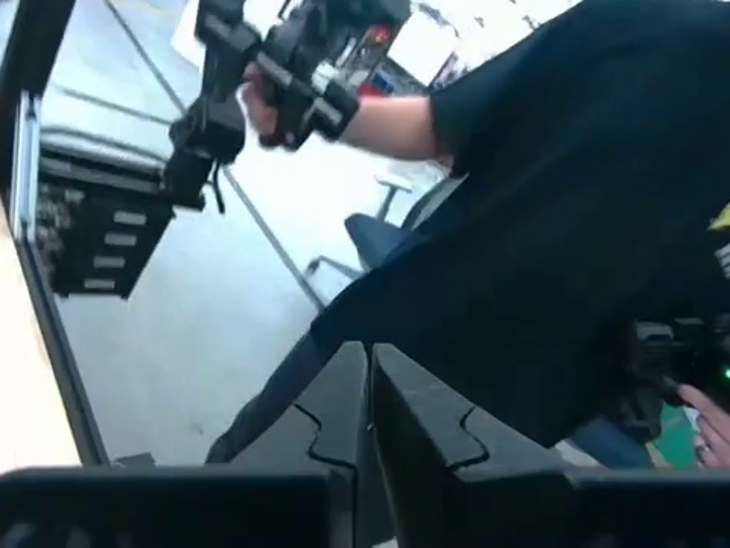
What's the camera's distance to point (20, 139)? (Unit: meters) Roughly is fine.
0.49 m

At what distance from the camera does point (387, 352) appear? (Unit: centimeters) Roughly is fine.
10 cm

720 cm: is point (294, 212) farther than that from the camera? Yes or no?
no

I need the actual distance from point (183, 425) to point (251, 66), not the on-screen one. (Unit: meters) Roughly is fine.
1.25 m

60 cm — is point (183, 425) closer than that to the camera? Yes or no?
no

